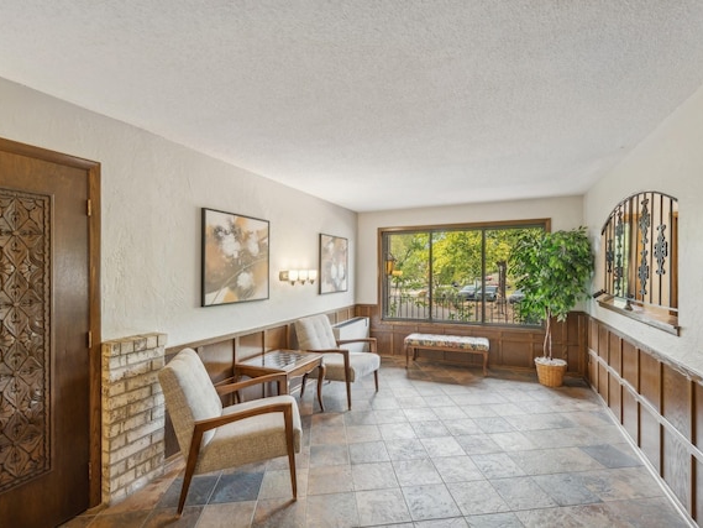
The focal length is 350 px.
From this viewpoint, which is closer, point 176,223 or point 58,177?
point 58,177

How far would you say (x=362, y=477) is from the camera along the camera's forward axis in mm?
2551

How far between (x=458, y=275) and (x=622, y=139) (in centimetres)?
333

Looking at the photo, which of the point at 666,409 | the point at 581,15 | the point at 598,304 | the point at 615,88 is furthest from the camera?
the point at 598,304

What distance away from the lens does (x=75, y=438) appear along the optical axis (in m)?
2.24

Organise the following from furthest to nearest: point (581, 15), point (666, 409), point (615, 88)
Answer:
point (666, 409)
point (615, 88)
point (581, 15)

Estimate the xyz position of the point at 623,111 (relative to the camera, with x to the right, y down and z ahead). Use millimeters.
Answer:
(1757, -982, 2230)

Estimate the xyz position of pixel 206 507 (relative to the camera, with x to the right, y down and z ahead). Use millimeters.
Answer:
(-914, 1545, 2274)

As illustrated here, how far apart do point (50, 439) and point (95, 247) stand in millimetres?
1148

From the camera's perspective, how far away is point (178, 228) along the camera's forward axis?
114 inches

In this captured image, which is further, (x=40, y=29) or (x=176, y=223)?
(x=176, y=223)

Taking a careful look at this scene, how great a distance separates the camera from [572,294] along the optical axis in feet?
14.2

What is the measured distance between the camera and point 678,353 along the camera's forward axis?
2126 millimetres

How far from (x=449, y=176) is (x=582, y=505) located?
9.88 feet

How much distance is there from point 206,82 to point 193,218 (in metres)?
1.35

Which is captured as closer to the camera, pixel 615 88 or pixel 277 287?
pixel 615 88

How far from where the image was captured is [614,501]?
2.23 m

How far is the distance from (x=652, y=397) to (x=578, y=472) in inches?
30.3

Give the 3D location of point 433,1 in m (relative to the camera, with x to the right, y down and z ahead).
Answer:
(0.31, -0.98, 1.32)

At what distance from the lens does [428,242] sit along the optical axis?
5.98 m

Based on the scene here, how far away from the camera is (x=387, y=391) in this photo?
14.1 ft

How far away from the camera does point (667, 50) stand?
1.59 m

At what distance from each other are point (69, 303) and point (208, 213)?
1241 mm
